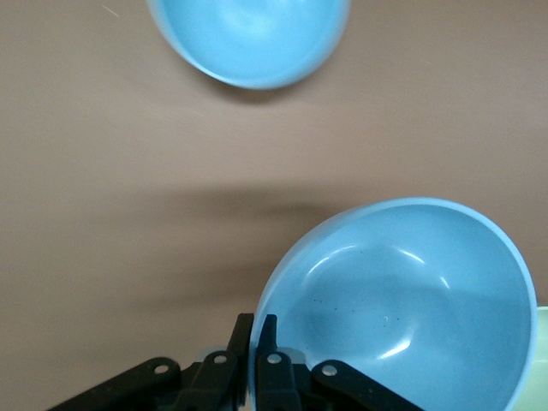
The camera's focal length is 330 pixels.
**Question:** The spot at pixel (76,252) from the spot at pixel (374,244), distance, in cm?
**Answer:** ~26.2 cm

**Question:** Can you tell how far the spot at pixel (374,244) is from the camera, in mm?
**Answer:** ~173 mm

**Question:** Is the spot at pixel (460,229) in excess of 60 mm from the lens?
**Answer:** yes

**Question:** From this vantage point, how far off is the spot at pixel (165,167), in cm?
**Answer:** ~29.5 cm

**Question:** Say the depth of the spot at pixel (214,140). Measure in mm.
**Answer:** ~298 mm

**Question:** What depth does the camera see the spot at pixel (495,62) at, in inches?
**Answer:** ~12.6 in

